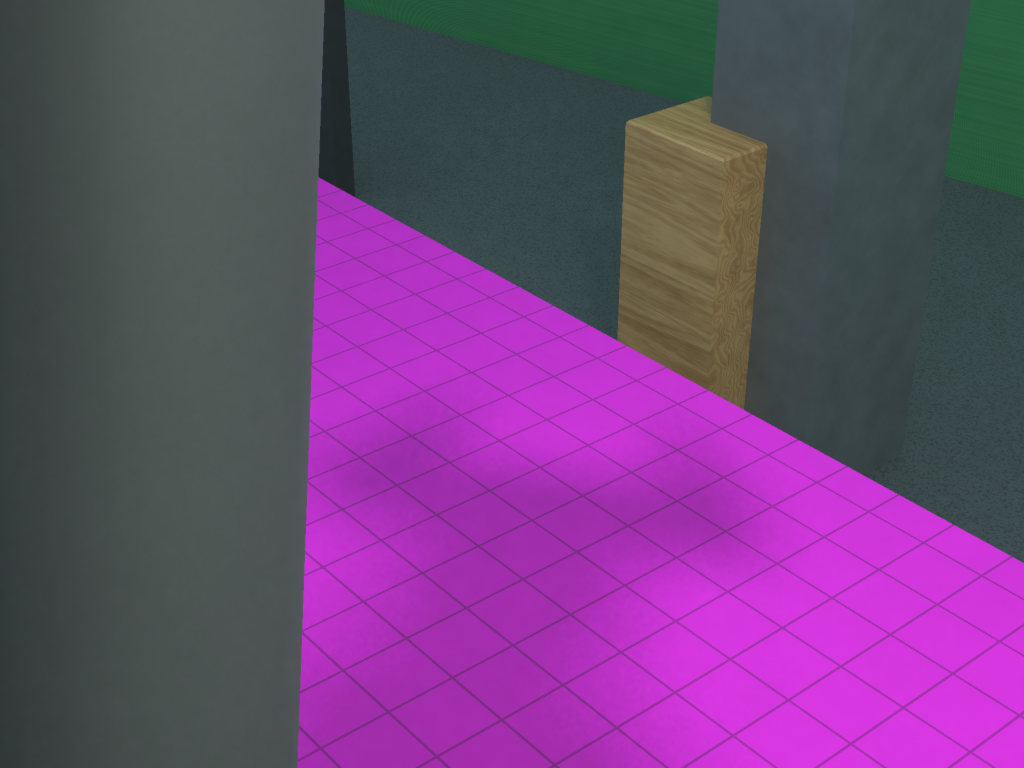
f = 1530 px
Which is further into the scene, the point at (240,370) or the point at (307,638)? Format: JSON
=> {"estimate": "point at (307,638)"}
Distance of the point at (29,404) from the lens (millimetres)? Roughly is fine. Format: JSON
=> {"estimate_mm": 216}
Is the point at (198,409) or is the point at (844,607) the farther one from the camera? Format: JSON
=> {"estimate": "point at (844,607)"}
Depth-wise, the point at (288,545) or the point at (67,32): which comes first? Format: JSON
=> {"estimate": "point at (67,32)"}
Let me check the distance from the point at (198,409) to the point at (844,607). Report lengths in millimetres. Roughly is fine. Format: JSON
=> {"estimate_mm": 553}
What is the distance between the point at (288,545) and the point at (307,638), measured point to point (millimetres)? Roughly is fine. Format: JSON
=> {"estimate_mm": 471}
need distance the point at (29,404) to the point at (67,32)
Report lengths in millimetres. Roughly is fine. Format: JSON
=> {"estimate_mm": 53}
